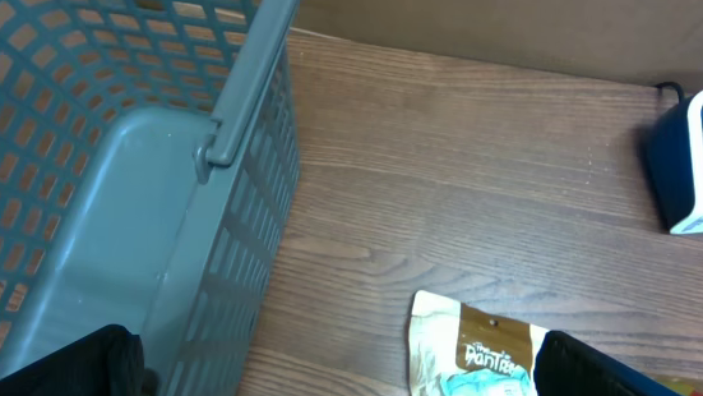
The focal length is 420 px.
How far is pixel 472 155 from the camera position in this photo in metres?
0.467

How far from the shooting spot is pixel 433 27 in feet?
1.584

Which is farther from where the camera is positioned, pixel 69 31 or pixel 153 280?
pixel 153 280

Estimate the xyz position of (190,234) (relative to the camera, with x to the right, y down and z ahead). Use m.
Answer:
(-0.062, 0.014, 0.156)

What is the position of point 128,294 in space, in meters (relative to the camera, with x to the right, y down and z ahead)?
(-0.229, 0.099, 0.411)

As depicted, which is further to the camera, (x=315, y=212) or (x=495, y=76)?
(x=495, y=76)

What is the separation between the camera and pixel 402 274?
1.399ft

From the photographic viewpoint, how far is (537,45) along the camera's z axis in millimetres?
471

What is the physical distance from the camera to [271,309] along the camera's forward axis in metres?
0.420

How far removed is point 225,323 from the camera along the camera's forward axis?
0.263 m

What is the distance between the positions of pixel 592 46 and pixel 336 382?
440 millimetres

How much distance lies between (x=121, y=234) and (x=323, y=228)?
217 millimetres

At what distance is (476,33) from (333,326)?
1.175 ft

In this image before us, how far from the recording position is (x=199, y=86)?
1.359 feet

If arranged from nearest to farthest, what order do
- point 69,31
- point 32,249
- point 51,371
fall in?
point 51,371 < point 69,31 < point 32,249

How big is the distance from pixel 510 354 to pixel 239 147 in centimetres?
31.8

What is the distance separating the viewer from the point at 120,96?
0.448 metres

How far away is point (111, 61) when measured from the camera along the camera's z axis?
1.323 ft

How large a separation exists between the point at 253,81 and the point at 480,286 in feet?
1.071

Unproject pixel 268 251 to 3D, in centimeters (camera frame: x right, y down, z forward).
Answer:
(-7.3, 4.6, 35.9)

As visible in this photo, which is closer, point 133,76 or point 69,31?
point 69,31

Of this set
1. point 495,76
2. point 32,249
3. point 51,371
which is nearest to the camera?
point 51,371

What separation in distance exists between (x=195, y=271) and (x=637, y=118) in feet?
1.661
